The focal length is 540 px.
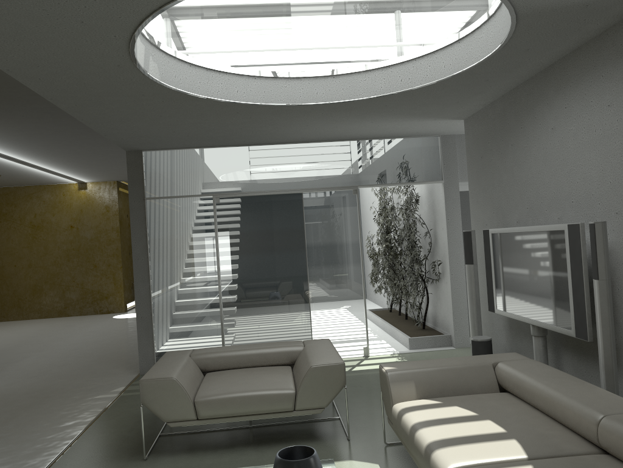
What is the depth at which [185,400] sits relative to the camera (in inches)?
151

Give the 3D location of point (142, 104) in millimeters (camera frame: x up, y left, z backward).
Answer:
(1082, 1418, -4515)

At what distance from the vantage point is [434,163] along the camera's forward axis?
6.83m

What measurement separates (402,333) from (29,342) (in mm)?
6688

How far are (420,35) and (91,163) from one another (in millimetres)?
8454

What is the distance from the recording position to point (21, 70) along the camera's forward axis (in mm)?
3514

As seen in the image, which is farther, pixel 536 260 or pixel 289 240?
pixel 289 240

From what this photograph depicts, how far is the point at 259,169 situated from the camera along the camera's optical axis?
6.65 metres

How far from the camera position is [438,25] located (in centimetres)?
394

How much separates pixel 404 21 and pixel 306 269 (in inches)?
137

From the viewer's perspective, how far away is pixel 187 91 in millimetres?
4228

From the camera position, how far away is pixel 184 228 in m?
6.57

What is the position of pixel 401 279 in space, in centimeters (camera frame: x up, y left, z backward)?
(-72, -143, -860)

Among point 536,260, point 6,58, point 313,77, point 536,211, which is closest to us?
point 6,58

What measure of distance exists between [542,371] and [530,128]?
2176mm

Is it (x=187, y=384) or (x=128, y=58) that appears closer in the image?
(x=128, y=58)

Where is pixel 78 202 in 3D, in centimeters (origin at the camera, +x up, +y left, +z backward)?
(78, 578, -1341)

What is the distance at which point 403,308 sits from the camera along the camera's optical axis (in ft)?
30.6

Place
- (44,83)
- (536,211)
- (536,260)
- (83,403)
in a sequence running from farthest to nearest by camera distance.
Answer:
(83,403) → (536,211) → (536,260) → (44,83)

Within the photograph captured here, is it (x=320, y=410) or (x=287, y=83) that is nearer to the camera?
(x=320, y=410)

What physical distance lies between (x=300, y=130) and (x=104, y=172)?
7.56 meters

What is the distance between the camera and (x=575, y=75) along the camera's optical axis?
3848 mm

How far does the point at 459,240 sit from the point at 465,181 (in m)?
0.77
